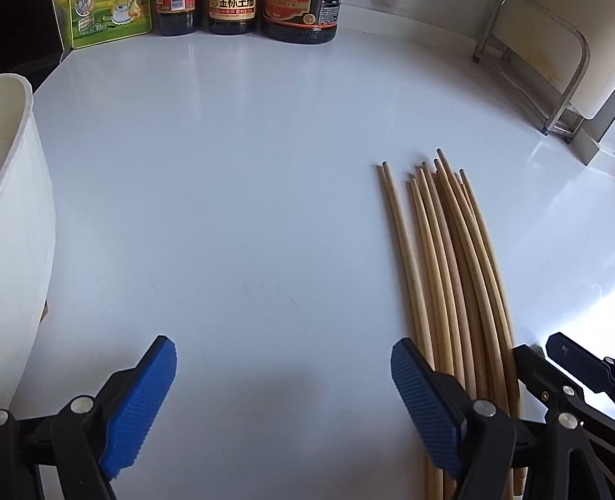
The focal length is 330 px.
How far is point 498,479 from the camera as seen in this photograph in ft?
0.153

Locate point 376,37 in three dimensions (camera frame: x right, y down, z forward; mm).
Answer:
(111, -324, 410)

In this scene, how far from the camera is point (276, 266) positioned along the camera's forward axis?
170mm

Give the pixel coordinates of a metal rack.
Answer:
[544, 60]

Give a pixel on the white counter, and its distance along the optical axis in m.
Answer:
(233,165), 0.207 m

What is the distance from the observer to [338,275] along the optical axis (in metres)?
0.174

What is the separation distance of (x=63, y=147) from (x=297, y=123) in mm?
195

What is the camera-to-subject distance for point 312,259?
0.177 m

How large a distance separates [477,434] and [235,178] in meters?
0.188

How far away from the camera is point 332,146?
23.3cm

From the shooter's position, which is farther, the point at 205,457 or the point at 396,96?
the point at 396,96

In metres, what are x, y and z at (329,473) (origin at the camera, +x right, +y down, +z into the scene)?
(0.011, 0.098, 0.118)

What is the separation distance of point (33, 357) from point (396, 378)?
0.176m

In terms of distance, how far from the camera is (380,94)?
29.7cm

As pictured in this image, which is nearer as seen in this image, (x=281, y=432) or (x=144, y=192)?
(x=281, y=432)

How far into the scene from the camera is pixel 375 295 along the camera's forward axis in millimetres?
171

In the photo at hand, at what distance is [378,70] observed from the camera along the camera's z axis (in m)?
0.332

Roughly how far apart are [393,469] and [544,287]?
0.175 meters

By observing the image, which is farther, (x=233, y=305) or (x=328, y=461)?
(x=233, y=305)
